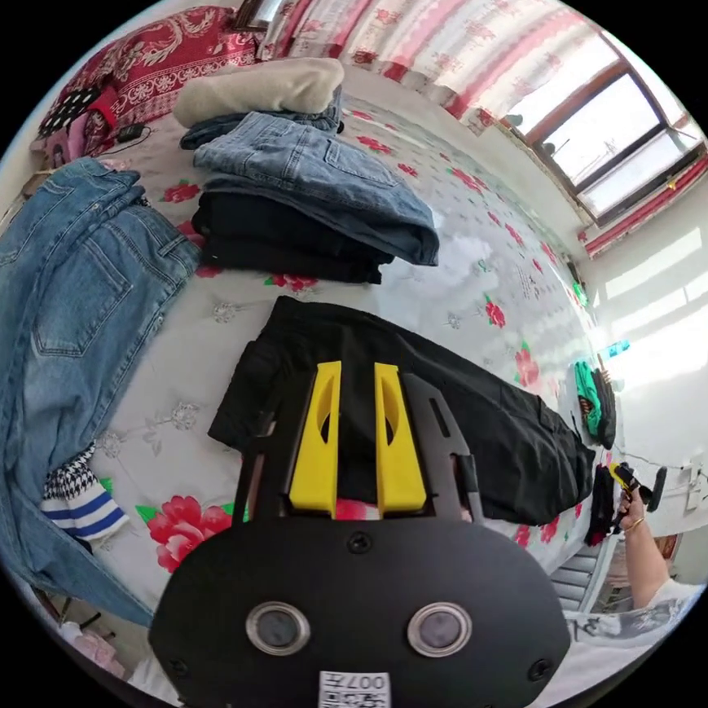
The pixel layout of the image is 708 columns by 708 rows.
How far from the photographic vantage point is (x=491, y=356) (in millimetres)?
448

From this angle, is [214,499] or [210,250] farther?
[210,250]

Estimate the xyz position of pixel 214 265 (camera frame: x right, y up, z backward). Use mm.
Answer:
(-205, 132, -290)

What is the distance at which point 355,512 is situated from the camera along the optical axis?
246mm

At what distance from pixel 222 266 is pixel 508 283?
0.767 m

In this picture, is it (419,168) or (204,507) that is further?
(419,168)

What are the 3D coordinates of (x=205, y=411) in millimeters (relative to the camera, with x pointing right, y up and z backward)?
(-176, -66, -234)

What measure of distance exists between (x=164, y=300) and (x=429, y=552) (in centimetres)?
35.2

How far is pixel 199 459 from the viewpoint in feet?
0.696

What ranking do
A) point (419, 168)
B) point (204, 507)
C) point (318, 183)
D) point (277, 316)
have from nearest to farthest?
point (204, 507) < point (318, 183) < point (277, 316) < point (419, 168)

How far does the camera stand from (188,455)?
209mm

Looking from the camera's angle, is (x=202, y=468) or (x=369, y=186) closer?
(x=202, y=468)

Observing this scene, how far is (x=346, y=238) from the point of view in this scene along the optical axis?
30.8 centimetres

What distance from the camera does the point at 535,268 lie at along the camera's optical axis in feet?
2.697

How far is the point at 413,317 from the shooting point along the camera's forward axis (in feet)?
1.303

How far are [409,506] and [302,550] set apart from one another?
3.3cm

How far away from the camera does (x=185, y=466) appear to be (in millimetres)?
203

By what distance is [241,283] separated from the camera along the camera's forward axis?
307 mm

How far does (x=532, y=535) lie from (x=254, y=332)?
0.725m

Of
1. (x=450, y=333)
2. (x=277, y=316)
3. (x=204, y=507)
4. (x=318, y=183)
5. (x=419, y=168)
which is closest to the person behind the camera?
(x=204, y=507)

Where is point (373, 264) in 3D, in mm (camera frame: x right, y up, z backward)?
(31, 146, -357)

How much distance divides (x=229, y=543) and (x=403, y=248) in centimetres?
36.2
